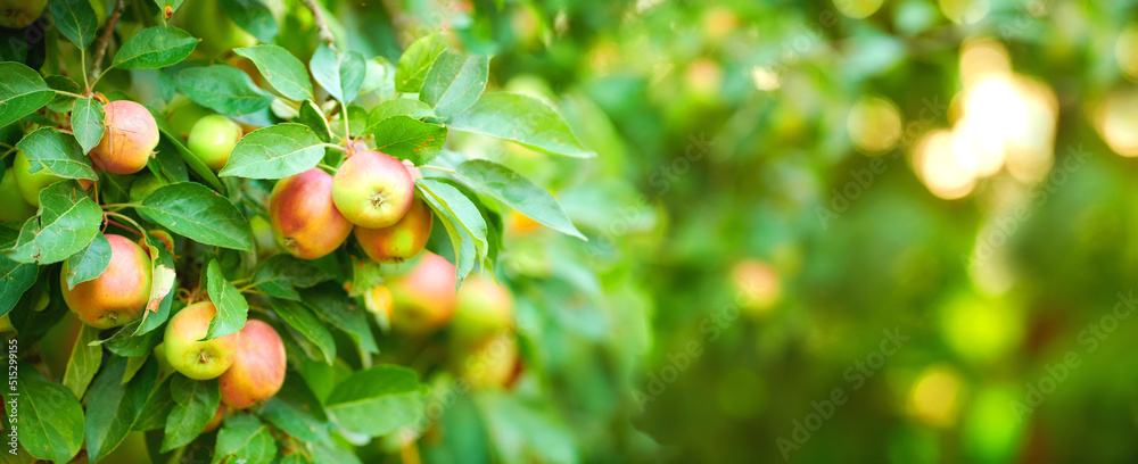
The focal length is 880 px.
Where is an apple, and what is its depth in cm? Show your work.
Pixel: (307, 215)
Edges: (293, 175), (322, 256)
Apparent span = sqrt((322 - 293)^2 + (256 - 175)^2) = 86 px
Physical span: about 6.0 cm
Depth = focal length * physical span / apparent span = 880 * 6.0 / 86 = 61.4 cm
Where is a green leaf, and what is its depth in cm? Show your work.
Pixel: (521, 124)
Edges: (455, 115), (595, 154)
Apparent span = sqrt((595 - 455)^2 + (154 - 115)^2) = 145 px
Physical span: about 11.0 cm
Depth = focal length * physical span / apparent span = 880 * 11.0 / 145 = 66.8 cm
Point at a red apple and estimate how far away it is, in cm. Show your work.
Pixel: (254, 367)
Edges: (238, 408), (270, 325)
Apparent span = sqrt((270 - 238)^2 + (408 - 325)^2) = 89 px
Physical span: about 6.3 cm
Depth = focal length * physical span / apparent span = 880 * 6.3 / 89 = 62.3 cm
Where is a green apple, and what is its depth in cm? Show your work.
Pixel: (373, 189)
Edges: (332, 182), (414, 197)
Apparent span = sqrt((414 - 332)^2 + (197 - 182)^2) = 83 px
Physical span: about 5.6 cm
Depth = focal length * physical span / apparent span = 880 * 5.6 / 83 = 59.4 cm
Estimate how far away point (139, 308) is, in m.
0.59
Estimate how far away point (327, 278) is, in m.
0.67
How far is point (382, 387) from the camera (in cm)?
75.2
